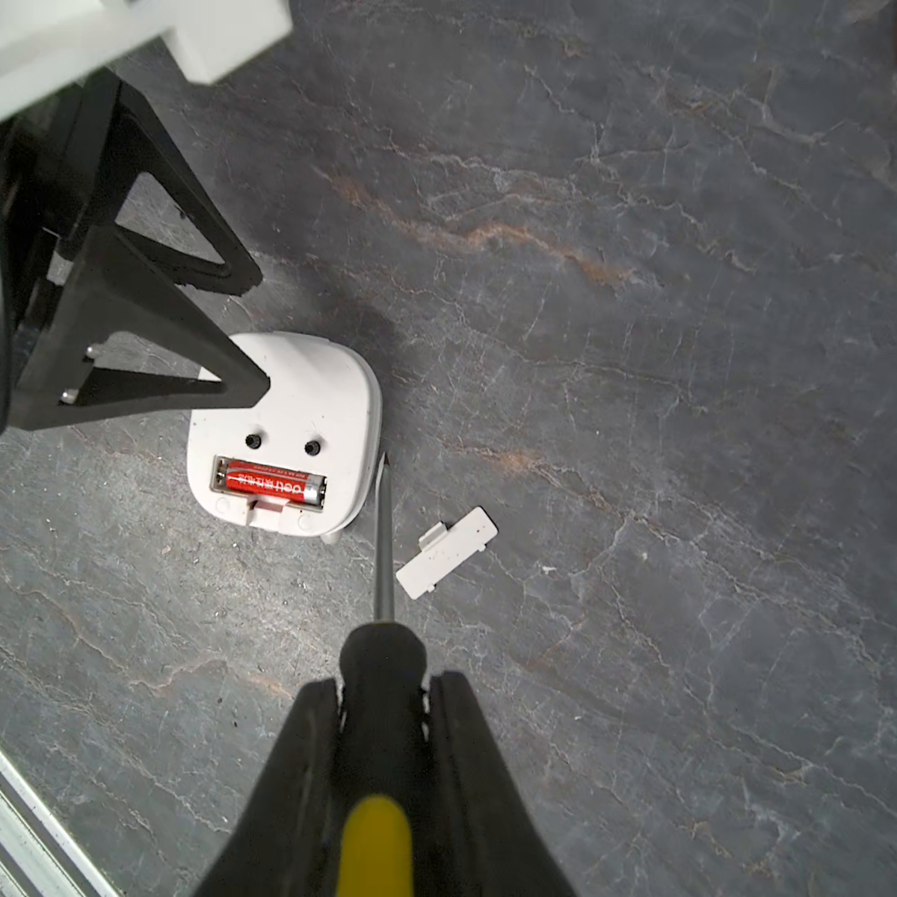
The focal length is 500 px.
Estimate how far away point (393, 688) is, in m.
0.080
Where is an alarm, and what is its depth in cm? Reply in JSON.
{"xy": [324, 389], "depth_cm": 23.7}
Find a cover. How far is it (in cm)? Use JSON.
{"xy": [447, 552], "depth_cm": 26.8}
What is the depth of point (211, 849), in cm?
28.8
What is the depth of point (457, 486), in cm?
26.8
